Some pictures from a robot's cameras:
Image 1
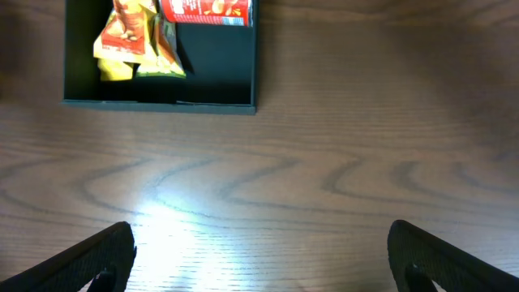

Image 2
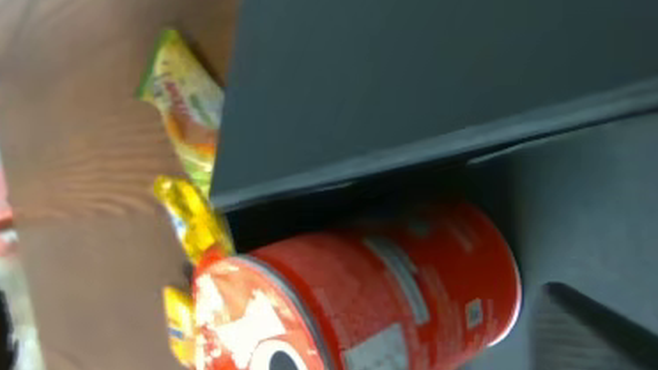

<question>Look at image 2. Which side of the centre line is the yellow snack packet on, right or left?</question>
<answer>left</answer>
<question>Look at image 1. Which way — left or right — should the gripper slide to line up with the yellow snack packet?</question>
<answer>left</answer>
